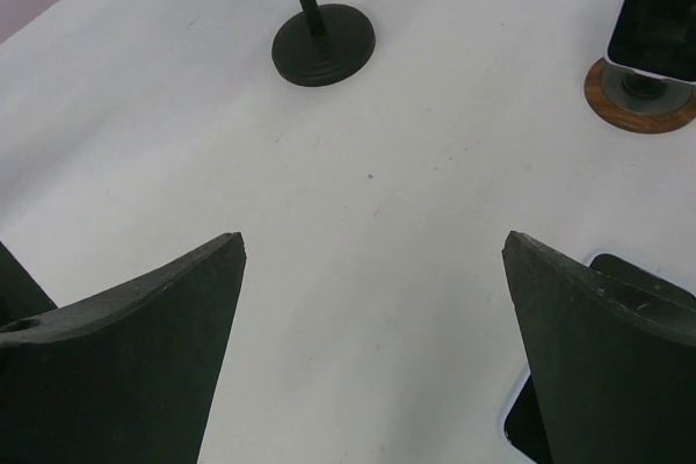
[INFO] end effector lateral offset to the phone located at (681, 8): Right: 20 cm
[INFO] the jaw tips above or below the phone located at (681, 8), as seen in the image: Below
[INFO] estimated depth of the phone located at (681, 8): 30 cm
